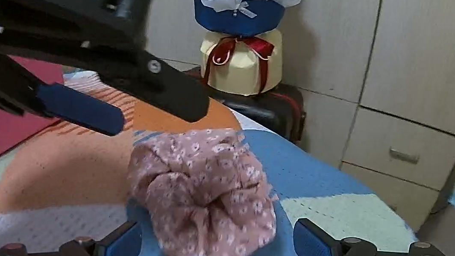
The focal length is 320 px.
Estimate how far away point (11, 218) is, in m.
0.203
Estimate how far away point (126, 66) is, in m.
0.108
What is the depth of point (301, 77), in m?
0.853
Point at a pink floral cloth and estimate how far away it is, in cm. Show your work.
Location: (204, 188)
Opposite edges: (152, 222), (261, 166)
Size in the image = √((261 - 152)² + (222 - 166)²) = 123 px
Physical size ≈ 7.7 cm
Distance = focal length · physical size / size in the image = 320 · 7.7 / 123 = 20.0 cm
